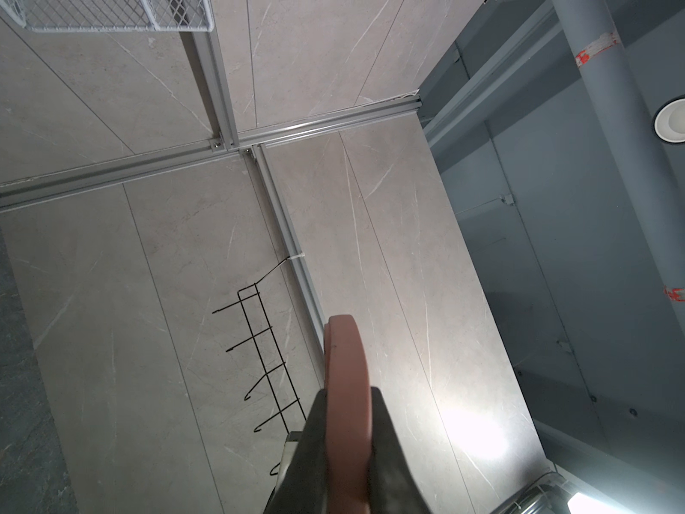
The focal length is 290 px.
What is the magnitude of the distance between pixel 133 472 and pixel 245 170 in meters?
0.613

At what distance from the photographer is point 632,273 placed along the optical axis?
2.200 meters

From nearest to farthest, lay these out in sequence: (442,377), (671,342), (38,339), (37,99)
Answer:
1. (37,99)
2. (38,339)
3. (442,377)
4. (671,342)

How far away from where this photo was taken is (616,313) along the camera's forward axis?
2.400m

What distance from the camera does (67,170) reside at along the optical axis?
1.857 feet

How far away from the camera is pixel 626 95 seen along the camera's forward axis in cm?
125.7

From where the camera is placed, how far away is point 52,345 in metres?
0.567

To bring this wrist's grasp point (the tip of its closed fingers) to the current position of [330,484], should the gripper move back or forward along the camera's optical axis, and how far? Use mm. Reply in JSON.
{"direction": "back", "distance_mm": 27}

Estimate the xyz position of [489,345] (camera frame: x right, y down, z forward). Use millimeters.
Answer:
(408, 228, 795)

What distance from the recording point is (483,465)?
75.0cm

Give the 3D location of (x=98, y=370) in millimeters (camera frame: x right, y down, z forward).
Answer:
(-473, 205, 581)

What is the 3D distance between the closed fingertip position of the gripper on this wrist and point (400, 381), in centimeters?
68.6

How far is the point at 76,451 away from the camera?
0.559 metres

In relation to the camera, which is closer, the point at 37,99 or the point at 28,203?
the point at 37,99

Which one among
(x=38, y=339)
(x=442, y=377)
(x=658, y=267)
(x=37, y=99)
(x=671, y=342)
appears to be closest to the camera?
(x=37, y=99)

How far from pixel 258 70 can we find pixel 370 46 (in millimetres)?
220

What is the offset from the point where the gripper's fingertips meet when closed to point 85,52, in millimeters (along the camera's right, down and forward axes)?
(-329, -289, 267)

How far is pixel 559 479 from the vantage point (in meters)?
0.757

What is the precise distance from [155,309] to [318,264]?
0.356 m

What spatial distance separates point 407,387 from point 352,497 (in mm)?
722

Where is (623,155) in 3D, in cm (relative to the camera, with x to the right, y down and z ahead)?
(134.1, -45.2, 131.1)

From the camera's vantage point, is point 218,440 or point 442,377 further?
point 442,377

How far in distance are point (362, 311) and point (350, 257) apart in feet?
0.420

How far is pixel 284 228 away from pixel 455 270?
47.9 centimetres

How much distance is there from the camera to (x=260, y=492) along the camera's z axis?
0.624 meters

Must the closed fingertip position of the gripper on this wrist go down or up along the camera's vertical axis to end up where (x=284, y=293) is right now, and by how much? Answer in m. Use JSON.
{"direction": "down", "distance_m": 0.031}

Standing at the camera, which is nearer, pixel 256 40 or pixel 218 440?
pixel 256 40
